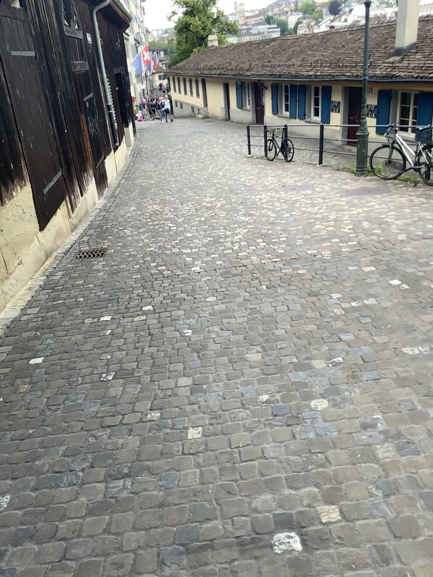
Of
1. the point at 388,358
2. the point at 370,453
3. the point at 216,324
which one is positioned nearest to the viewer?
the point at 370,453

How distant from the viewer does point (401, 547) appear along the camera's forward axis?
5.28 feet

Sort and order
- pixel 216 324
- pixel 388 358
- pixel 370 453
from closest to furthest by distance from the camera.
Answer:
pixel 370 453 < pixel 388 358 < pixel 216 324

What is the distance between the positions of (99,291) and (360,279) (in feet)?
7.84

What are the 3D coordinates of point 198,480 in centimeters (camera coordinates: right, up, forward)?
(-7, -84, 204)

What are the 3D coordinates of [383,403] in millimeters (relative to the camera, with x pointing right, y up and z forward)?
(837, -605, 2385)

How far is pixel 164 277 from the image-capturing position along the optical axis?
4.73 meters

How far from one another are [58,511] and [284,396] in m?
1.22

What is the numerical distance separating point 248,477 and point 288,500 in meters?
0.21

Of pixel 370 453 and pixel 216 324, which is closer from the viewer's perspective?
pixel 370 453

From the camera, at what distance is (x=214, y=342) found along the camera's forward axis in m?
3.30

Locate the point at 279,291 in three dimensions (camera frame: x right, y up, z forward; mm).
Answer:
(540, -72, 4027)

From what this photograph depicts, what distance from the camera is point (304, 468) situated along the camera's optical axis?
6.61 ft

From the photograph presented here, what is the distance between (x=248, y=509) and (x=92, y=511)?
2.07 feet

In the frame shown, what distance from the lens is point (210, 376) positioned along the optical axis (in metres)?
2.87

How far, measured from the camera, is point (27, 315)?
13.8 ft

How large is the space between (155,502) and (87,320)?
221 cm

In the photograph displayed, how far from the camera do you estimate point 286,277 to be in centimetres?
430

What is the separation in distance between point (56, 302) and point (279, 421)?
9.05 feet

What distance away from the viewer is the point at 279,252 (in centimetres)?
492

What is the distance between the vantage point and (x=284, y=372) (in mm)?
2811

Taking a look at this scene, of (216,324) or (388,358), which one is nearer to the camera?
(388,358)
